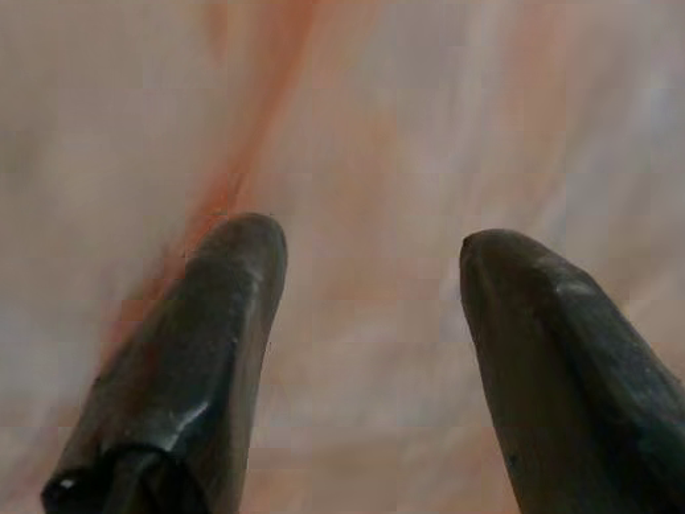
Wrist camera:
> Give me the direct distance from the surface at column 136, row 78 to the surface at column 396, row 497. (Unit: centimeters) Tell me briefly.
About 24.8 centimetres apart.
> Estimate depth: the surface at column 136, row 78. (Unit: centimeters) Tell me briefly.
The surface at column 136, row 78 sits about 17.5 centimetres away.
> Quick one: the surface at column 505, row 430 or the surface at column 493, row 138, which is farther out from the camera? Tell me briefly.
My answer is the surface at column 493, row 138.
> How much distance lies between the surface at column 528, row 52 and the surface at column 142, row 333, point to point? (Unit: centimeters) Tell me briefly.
About 13.9 centimetres, straight-line.
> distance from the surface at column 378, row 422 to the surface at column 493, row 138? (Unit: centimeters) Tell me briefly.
15.0 centimetres
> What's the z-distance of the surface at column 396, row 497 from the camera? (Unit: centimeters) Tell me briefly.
Maybe 29.8 centimetres.
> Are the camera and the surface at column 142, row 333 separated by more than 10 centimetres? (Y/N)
N
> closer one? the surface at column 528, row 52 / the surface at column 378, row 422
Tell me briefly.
The surface at column 528, row 52, I think.
